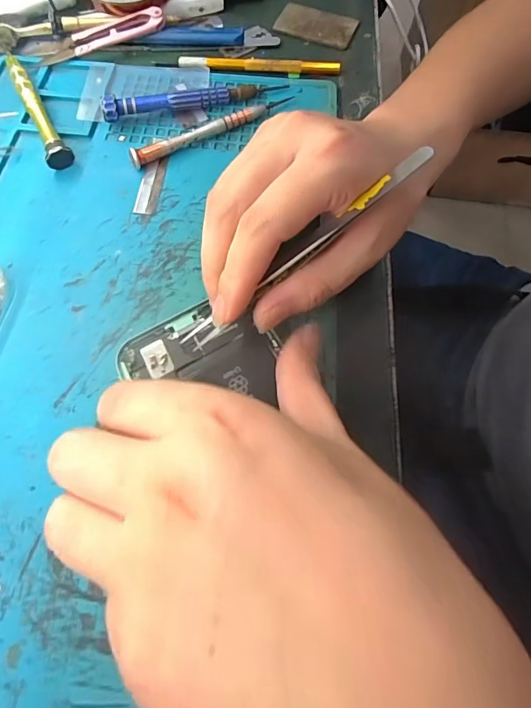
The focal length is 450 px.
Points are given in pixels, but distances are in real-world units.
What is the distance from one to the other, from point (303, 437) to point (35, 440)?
0.433 feet

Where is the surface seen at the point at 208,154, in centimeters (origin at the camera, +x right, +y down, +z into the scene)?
(-3.6, -12.7, 25.9)

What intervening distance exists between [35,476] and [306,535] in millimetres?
137

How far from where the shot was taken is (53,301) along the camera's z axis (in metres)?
0.233

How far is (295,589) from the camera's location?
131 mm

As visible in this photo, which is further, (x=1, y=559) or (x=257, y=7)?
(x=257, y=7)

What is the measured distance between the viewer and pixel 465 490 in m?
0.424

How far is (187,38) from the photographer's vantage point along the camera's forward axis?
27.3 cm

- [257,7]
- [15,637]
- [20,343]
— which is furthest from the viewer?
[257,7]

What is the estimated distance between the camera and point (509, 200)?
3.520 ft

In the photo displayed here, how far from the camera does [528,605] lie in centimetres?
37.1

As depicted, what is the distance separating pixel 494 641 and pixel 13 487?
180 millimetres

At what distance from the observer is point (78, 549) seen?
0.518ft

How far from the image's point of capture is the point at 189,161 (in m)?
0.257

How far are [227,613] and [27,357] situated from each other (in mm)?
155

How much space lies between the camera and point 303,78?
27.7 centimetres

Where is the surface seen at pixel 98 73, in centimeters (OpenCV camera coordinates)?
(-11.9, -19.7, 26.8)

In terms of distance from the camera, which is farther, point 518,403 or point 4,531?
point 518,403

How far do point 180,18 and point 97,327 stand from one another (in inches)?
9.73

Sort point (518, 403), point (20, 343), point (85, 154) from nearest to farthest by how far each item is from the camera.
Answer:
point (20, 343) → point (85, 154) → point (518, 403)

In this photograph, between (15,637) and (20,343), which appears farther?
(20,343)

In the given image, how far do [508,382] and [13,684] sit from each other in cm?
36.4

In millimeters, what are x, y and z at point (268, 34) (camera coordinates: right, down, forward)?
(3, -240, 285)
